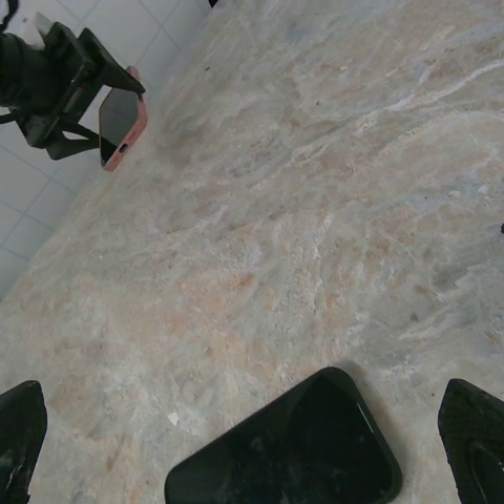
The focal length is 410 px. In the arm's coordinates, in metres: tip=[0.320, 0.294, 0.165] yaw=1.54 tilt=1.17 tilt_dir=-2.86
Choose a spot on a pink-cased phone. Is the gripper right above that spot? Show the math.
Pink-cased phone: pixel (133, 133)
Where the gripper would land: (434, 472)
Offset right in the picture ≈ -0.186 m
Offset up in the picture ≈ 0.306 m
Picture right, in the arm's axes = (cos(yaw), sin(yaw)) = (cos(1.54), sin(1.54)) = (0.031, 1.000)
Picture up, in the arm's axes = (-sin(yaw), cos(yaw)) = (-1.000, 0.031)
Move = offset right * picture right + offset up * picture up = -0.186 * (0.031, 1.000) + 0.306 * (-1.000, 0.031) = (-0.312, -0.177) m
Goal = tip + move = (0.320, 0.294) + (-0.312, -0.177) = (0.008, 0.117) m
Length of the move = sqrt((-0.312)^2 + (-0.177)^2) = 0.359 m
Lined up (within 0.02 m)? 0.359 >= 0.02, so no
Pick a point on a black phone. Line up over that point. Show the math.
Black phone: pixel (313, 446)
Where the gripper would land: (434, 472)
Offset right in the picture ≈ -0.058 m
Offset up in the picture ≈ 0.016 m
Picture right, in the arm's axes = (cos(yaw), sin(yaw)) = (cos(1.54), sin(1.54)) = (0.031, 1.000)
Picture up, in the arm's axes = (-sin(yaw), cos(yaw)) = (-1.000, 0.031)
Move = offset right * picture right + offset up * picture up = -0.058 * (0.031, 1.000) + 0.016 * (-1.000, 0.031) = (-0.018, -0.058) m
Goal = tip + move = (0.320, 0.294) + (-0.018, -0.058) = (0.302, 0.236) m
Length of the move = sqrt((-0.018)^2 + (-0.058)^2) = 0.061 m
Lined up before the move (within 0.02 m)? 0.061 >= 0.02, so no
